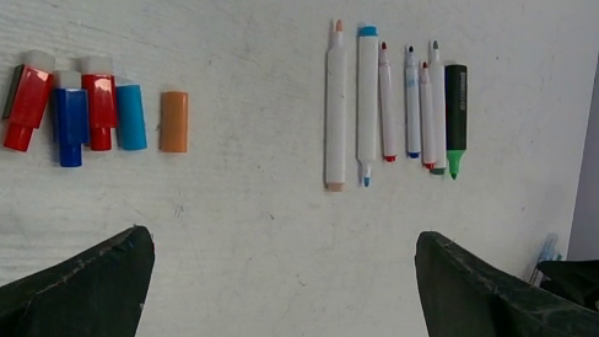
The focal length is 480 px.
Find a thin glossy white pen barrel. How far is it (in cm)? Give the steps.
Pixel: (370, 37)
Edge pixels: (367, 26), (367, 186)
Size in the image = 186 − 26 = 160 px
Real size ≈ 11.2 cm
Depth = focal length × real size ÷ size in the image = 480 × 11.2 ÷ 160 = 33.6 cm
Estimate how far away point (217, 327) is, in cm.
28.6
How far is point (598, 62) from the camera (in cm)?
74.0
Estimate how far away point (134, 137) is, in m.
0.227
